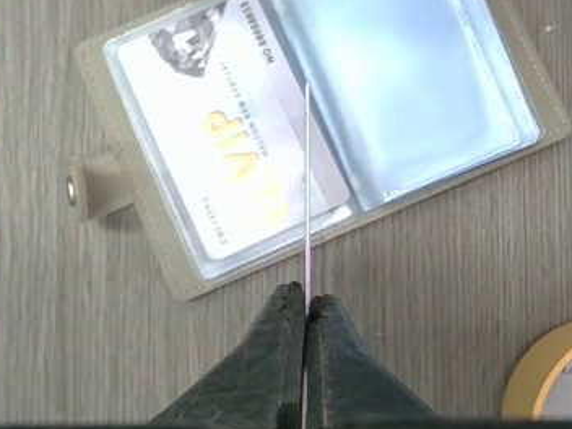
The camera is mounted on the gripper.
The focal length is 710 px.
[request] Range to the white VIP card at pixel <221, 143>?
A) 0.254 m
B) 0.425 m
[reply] A)
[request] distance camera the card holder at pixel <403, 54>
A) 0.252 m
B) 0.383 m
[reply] A)
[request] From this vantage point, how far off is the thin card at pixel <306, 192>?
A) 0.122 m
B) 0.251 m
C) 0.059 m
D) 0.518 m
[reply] B)
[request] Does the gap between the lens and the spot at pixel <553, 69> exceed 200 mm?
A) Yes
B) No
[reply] A)
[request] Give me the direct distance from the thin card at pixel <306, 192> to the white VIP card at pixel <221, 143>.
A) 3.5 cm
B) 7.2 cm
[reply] A)
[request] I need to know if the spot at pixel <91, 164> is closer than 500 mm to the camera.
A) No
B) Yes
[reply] B)
